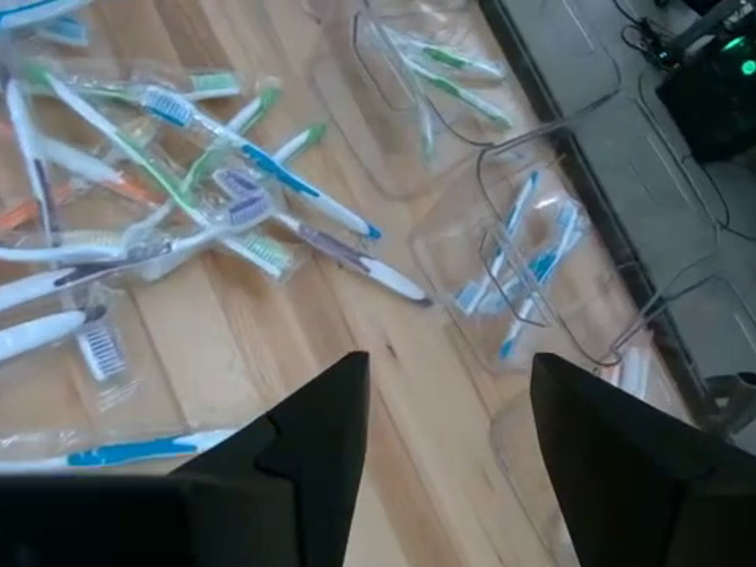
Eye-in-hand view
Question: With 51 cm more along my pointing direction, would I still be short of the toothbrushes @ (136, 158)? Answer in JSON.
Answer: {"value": false}

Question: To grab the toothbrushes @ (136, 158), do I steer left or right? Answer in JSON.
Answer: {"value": "left"}

